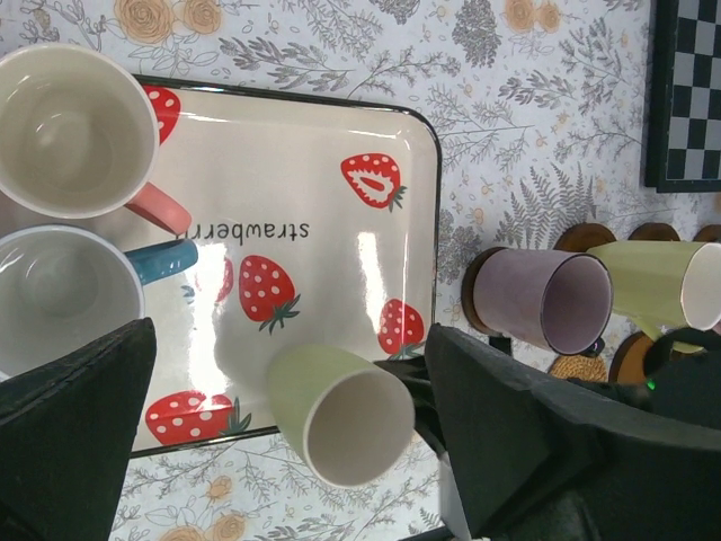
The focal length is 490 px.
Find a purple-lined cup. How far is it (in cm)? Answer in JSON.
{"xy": [542, 287], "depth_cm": 39.7}
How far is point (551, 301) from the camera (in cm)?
45.9
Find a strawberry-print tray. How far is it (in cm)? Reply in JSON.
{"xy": [300, 174], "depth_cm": 39.0}
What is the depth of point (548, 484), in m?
0.081
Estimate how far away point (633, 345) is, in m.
0.592
